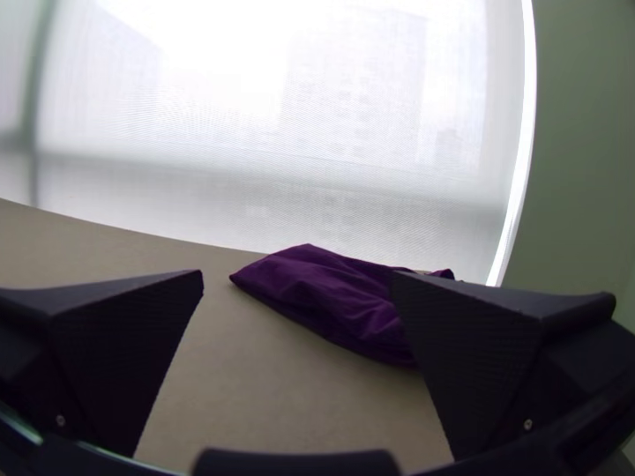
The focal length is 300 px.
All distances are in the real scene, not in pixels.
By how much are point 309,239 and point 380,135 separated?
0.893ft

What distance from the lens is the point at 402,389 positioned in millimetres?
266

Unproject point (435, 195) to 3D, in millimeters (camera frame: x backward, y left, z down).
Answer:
(-651, -270, -92)

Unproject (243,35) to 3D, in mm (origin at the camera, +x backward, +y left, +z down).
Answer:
(-520, 151, -423)

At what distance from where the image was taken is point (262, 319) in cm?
35.8

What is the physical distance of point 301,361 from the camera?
294mm

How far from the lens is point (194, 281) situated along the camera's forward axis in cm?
9.7

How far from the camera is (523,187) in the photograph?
62.8 cm

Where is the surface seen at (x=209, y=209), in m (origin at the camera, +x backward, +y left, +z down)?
(-0.632, 0.236, -0.060)

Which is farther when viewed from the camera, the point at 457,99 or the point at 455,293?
the point at 457,99

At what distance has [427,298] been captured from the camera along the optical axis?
0.277ft

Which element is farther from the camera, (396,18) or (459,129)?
(459,129)

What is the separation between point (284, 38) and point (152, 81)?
31.2 centimetres

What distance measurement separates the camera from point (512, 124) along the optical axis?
1.994ft

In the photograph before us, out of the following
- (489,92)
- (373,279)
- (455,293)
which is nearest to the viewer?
(455,293)

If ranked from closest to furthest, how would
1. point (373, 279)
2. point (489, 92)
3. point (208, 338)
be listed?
point (208, 338), point (373, 279), point (489, 92)

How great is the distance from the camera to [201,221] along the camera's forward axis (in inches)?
25.17

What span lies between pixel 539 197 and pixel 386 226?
425 millimetres

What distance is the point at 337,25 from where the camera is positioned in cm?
52.4

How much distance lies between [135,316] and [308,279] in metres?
0.294

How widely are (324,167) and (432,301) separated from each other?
563 millimetres

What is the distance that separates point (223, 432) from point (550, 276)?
918 millimetres

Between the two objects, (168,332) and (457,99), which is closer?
(168,332)
